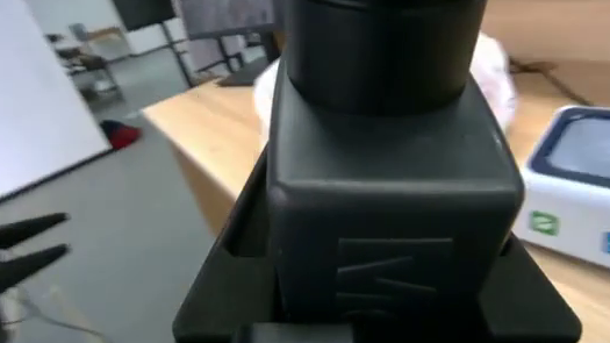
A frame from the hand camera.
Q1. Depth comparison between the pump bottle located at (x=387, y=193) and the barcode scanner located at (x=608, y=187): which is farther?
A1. When the pump bottle located at (x=387, y=193) and the barcode scanner located at (x=608, y=187) are compared by camera distance, the farther is the barcode scanner.

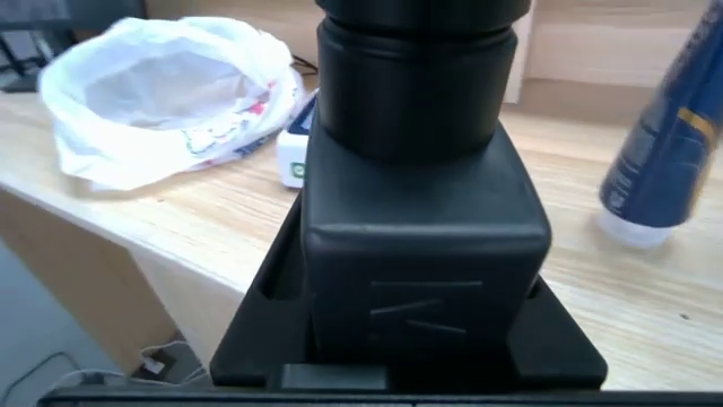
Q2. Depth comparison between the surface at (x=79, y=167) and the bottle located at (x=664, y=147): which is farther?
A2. When the surface at (x=79, y=167) and the bottle located at (x=664, y=147) are compared by camera distance, the farther is the surface at (x=79, y=167).

